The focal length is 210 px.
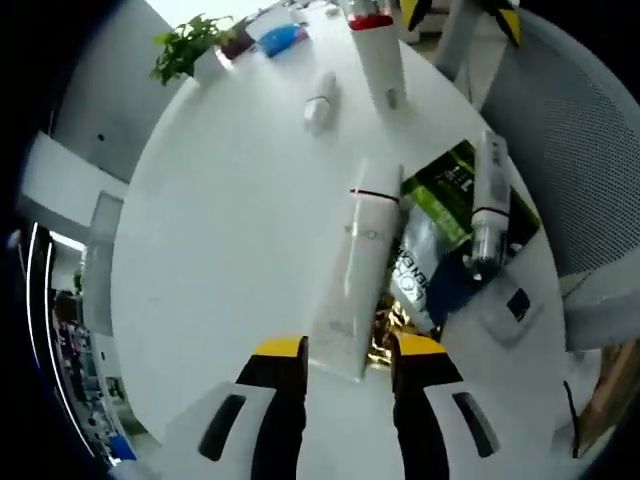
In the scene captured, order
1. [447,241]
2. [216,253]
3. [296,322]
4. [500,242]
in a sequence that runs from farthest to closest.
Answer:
[216,253]
[296,322]
[447,241]
[500,242]

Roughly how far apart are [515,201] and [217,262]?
1.115 feet

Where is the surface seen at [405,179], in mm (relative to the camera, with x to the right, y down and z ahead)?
(61, -63, 188)

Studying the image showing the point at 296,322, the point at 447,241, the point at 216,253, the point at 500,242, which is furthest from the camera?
the point at 216,253

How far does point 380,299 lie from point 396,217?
6.8 centimetres

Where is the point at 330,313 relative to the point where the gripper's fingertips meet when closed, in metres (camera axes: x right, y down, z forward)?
(-0.006, 0.002, 0.036)

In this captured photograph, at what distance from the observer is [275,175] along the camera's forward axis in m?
0.238

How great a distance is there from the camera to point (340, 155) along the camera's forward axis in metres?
0.217

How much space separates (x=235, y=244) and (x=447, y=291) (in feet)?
0.751

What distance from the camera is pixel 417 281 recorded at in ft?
0.530

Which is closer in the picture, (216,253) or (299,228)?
(299,228)

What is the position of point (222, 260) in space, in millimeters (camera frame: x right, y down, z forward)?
(-147, 17, 232)

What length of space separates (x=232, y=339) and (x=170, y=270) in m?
0.189

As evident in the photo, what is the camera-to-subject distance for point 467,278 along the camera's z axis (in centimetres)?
15.0

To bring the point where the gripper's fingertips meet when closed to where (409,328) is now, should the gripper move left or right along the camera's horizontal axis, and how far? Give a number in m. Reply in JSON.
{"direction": "right", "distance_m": 0.057}

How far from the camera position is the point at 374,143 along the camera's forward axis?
0.208 meters

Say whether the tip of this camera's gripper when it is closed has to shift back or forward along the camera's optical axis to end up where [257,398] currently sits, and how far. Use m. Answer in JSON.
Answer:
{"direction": "back", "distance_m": 0.070}

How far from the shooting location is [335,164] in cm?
21.5

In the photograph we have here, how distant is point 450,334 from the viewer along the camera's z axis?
0.476ft

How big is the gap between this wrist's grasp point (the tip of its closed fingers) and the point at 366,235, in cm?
7.0

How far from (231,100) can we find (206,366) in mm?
528

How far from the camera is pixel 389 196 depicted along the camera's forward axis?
0.524ft

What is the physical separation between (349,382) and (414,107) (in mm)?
303

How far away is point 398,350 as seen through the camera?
9.2 cm

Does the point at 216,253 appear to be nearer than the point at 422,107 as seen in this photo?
No

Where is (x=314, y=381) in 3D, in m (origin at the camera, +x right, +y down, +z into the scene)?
(-0.025, 0.125, 0.166)
